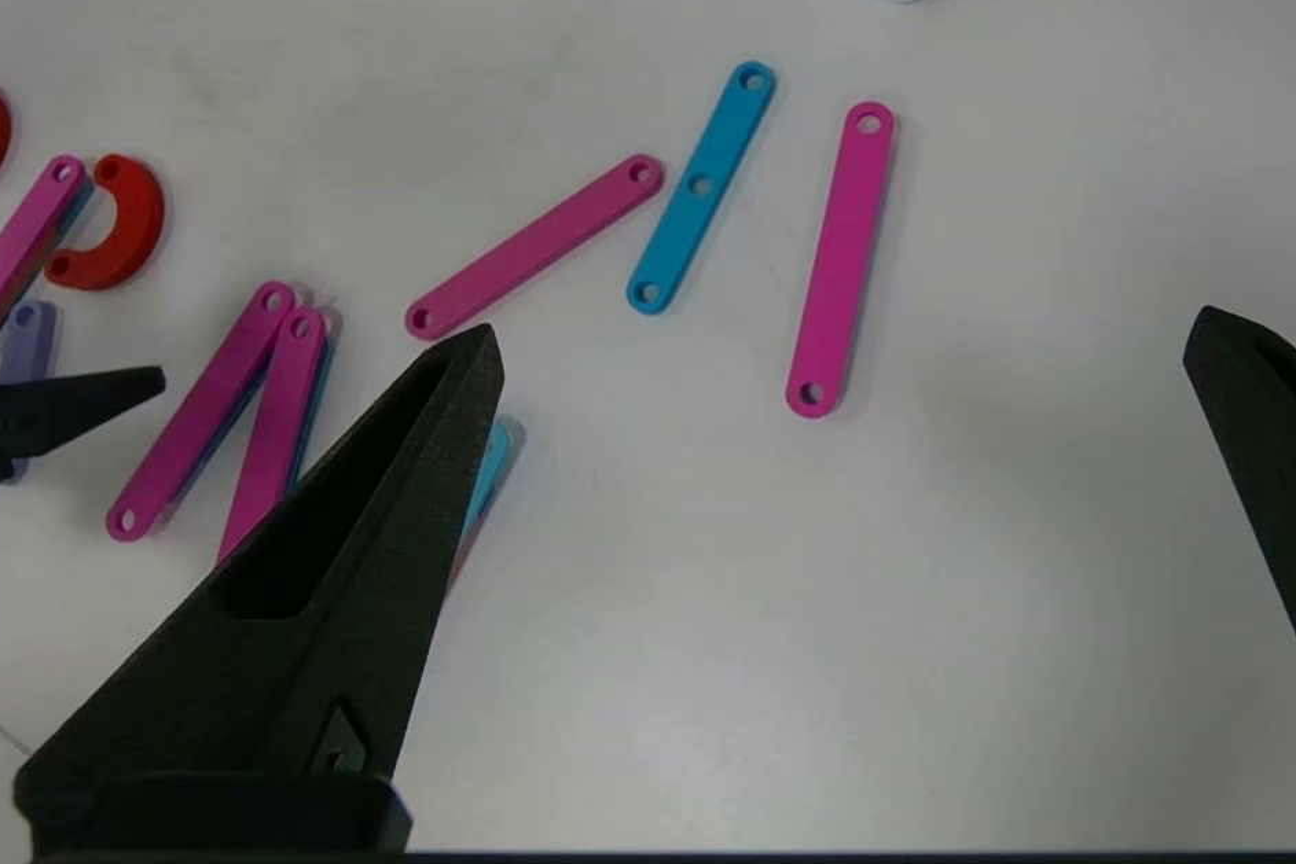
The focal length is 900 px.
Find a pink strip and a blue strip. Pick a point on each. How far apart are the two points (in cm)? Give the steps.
Pink strip: at (601, 202), depth ~ 38.3 cm
Blue strip: at (698, 192), depth ~ 38.3 cm
Offset in the image plane ~ 4.2 cm
Depth offset = 38.3 - 38.3 = 0.0 cm
Distance = sqrt(offset in the image plane**2 + depth offset**2) = sqrt(4.2**2 + 0.0**2) = 4.2 cm
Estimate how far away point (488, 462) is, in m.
0.355
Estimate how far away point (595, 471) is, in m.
0.366
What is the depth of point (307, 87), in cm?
42.8
